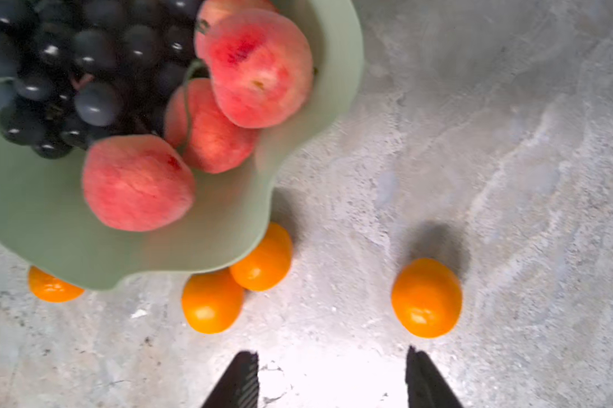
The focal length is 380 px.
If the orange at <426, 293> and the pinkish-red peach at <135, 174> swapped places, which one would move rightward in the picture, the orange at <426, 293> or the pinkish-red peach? the pinkish-red peach
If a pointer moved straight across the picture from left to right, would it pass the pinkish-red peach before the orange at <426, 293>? yes
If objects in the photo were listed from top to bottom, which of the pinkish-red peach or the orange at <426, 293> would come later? the orange
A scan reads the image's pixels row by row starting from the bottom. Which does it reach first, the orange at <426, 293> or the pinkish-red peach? the orange
